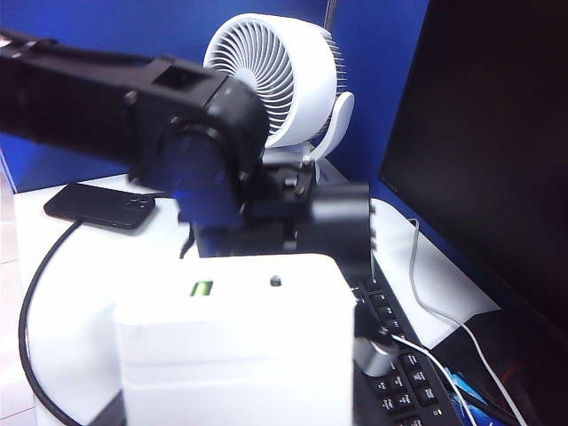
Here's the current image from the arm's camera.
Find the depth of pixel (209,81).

approximately 223 mm

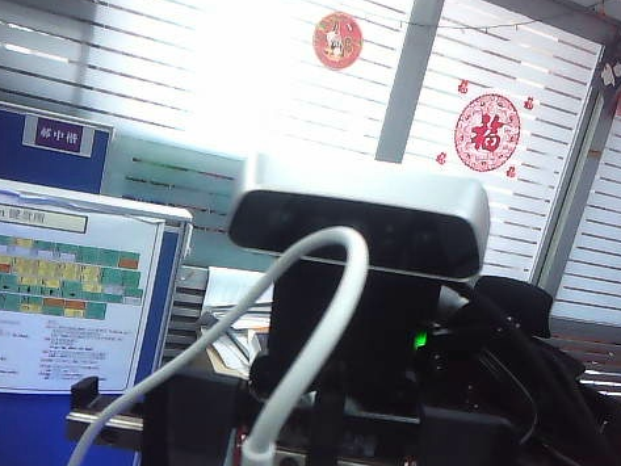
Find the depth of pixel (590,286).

approximately 2509 mm

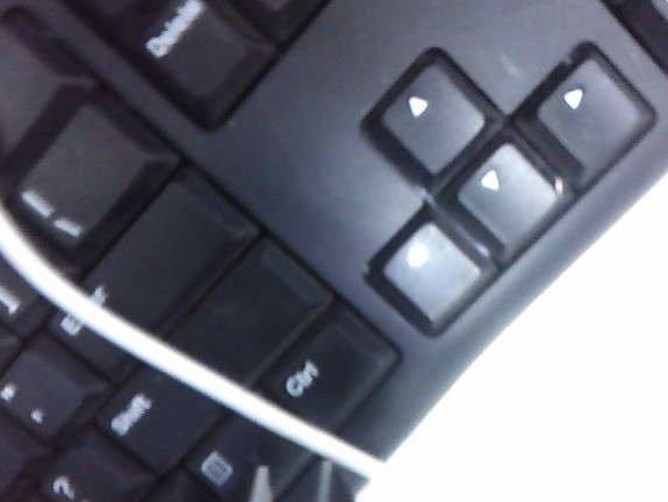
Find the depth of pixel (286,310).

approximately 102 mm

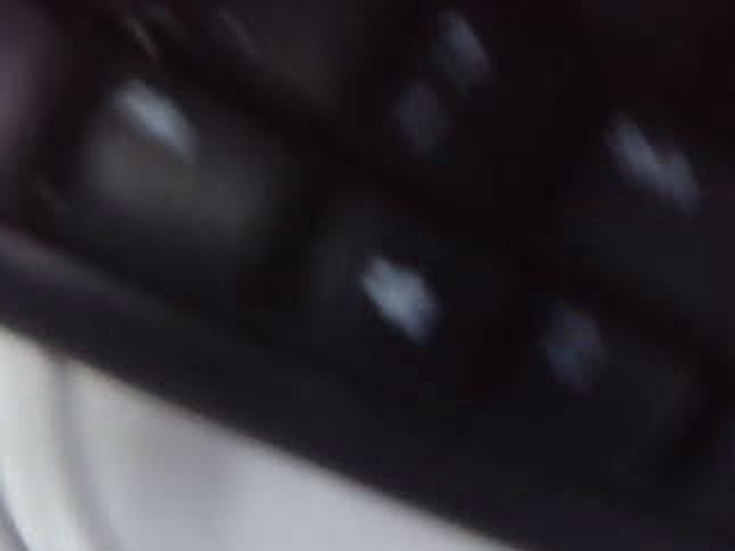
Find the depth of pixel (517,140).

approximately 105 mm

